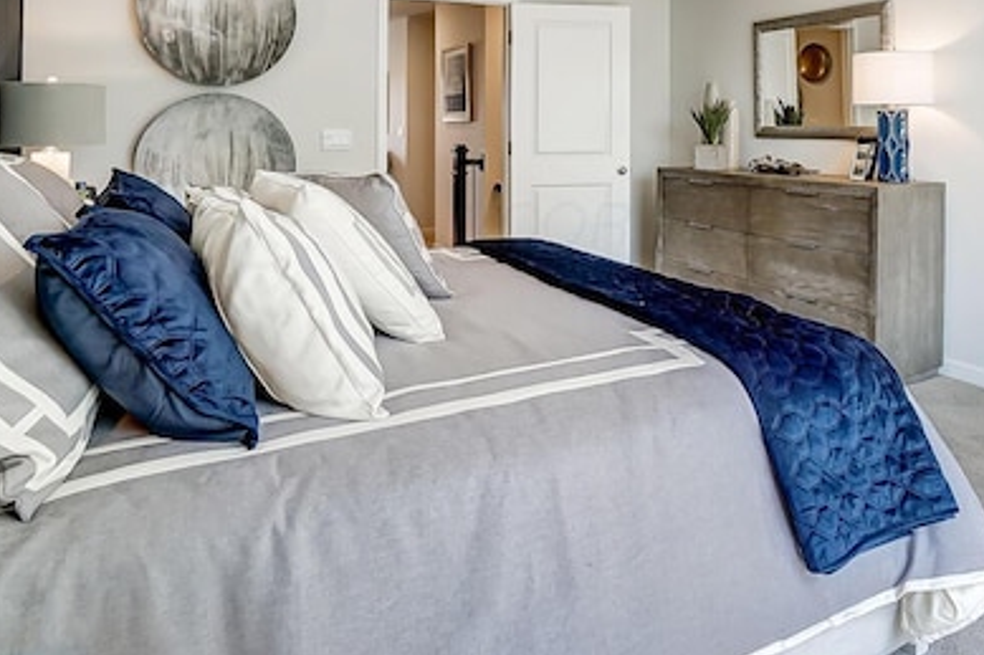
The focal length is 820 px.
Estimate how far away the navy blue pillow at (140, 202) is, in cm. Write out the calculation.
Endpoints: (95, 197), (191, 234)
Actual size ~ 23.0 cm
Apparent size = sqrt((191 - 95)**2 + (234 - 197)**2) = 103 px
Depth = focal length * actual size / apparent size = 820 * 23.0 / 103 = 183.1 cm
